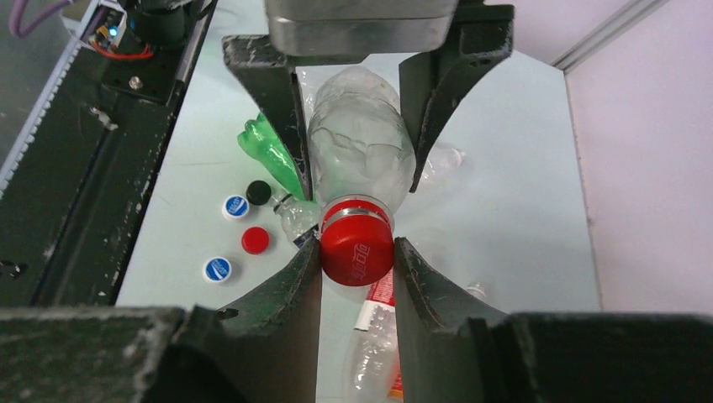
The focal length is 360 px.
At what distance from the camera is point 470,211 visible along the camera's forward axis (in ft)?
1.875

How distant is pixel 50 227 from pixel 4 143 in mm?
102

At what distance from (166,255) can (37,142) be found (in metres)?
0.178

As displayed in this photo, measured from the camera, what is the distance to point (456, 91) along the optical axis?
0.163 m

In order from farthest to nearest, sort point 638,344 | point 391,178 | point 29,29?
point 29,29 → point 391,178 → point 638,344

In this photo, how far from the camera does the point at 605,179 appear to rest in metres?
0.681

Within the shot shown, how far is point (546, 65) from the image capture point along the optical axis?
78.9 cm

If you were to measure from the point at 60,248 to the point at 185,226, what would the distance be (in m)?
0.115

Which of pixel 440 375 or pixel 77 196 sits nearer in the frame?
pixel 440 375

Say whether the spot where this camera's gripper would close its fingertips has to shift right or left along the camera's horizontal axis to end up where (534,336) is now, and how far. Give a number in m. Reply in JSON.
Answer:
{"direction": "right", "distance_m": 0.018}

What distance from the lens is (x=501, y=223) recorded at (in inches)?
23.19

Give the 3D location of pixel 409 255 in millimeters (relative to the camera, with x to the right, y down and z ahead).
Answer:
(16, 18, 119)

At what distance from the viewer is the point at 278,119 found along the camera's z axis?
0.546ft

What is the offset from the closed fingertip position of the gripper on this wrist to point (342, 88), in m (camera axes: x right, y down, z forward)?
(-0.008, -0.078, 0.042)

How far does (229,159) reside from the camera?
0.453 m

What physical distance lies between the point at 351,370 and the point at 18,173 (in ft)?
1.326

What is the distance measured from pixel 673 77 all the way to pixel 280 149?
669 mm

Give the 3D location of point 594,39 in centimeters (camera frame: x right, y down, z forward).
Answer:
(49.3, -34.3, 75.2)

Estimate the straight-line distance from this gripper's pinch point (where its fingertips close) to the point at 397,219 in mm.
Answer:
370

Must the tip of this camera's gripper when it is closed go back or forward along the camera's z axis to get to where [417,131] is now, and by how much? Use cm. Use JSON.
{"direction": "forward", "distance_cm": 3.9}

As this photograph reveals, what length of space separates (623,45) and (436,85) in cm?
77.7

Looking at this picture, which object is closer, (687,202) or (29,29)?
(29,29)

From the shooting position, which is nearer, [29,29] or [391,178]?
[391,178]

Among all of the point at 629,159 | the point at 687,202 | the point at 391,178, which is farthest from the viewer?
the point at 629,159

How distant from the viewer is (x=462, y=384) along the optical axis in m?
0.052

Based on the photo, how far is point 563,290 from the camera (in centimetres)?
59.6

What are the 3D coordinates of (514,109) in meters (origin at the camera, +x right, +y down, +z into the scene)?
(0.298, -0.179, 0.695)
